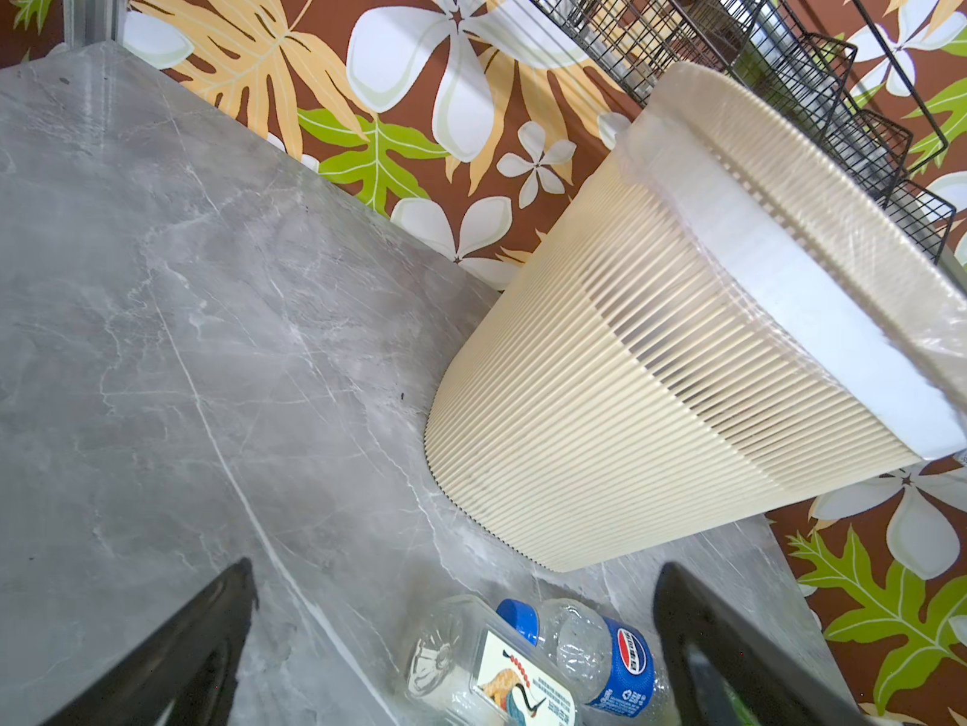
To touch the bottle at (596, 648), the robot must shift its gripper 10.1 cm right, 20.1 cm down and 10.3 cm forward.
